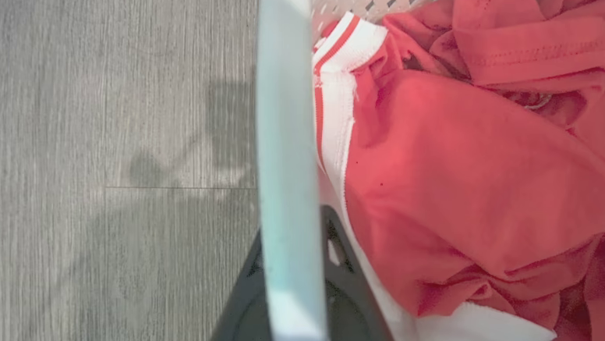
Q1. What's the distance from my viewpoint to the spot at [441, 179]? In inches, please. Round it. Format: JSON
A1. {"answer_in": 7}

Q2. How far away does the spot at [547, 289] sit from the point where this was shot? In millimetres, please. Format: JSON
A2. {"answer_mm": 184}

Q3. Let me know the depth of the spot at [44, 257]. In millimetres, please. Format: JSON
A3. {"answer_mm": 224}

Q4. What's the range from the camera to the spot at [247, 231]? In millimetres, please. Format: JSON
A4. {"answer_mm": 237}

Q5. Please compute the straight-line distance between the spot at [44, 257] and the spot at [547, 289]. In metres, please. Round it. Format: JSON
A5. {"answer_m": 0.28}

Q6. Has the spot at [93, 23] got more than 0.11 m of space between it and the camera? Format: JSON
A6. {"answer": true}

